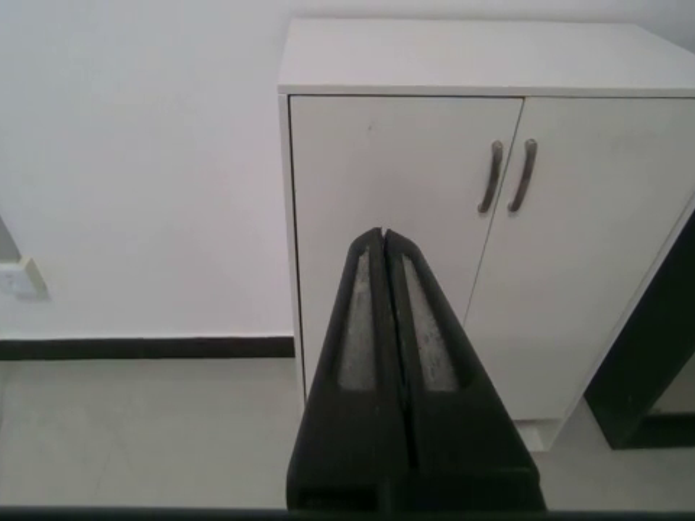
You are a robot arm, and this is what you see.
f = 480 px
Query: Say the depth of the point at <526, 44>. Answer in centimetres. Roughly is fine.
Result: It's 68 centimetres away.
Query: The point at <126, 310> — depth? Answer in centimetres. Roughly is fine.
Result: Roughly 117 centimetres.
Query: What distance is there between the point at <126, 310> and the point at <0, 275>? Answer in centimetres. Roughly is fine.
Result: Looks like 27 centimetres.
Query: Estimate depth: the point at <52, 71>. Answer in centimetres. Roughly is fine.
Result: Around 80 centimetres.
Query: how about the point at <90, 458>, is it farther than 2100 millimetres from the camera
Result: no
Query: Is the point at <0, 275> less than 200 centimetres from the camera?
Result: yes
